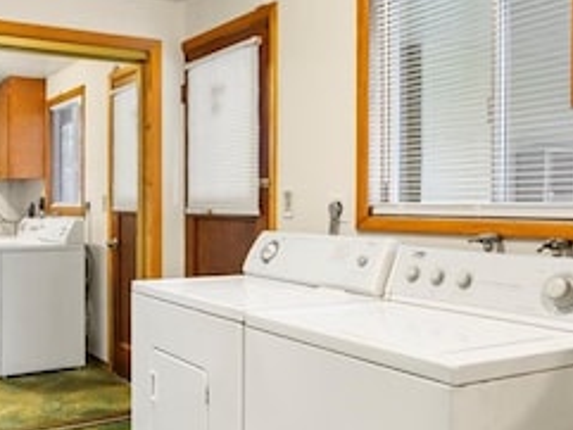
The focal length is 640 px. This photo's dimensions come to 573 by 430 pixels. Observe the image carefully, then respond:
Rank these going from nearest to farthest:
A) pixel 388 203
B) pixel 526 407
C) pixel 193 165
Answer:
pixel 526 407
pixel 388 203
pixel 193 165

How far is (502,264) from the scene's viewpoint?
195 centimetres

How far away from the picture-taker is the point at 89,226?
4.01 metres

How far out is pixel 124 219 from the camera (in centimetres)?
403

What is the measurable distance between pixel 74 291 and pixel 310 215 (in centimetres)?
187

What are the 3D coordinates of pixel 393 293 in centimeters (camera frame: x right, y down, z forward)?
(33, 25, 221)

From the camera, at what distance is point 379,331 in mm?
1670

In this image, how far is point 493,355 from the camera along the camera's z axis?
147 cm

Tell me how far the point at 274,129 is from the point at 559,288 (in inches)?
64.9

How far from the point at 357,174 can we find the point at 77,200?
6.59ft

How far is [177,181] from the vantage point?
3781mm

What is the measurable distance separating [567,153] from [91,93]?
9.48ft

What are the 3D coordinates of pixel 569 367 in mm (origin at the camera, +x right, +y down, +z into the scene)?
(604, 335, 1572)

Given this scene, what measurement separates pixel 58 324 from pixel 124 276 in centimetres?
52

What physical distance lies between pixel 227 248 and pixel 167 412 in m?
1.37

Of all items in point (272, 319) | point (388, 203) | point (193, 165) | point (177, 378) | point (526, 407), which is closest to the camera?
point (526, 407)

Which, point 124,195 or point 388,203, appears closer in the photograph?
point 388,203

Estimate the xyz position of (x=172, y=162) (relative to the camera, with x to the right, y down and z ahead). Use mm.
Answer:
(-706, -315, 3770)

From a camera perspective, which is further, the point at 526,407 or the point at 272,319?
the point at 272,319

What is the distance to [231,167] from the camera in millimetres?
3429

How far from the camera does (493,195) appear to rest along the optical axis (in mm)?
2325

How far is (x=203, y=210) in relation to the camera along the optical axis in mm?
3646

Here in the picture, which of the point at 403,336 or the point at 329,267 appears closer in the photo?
the point at 403,336
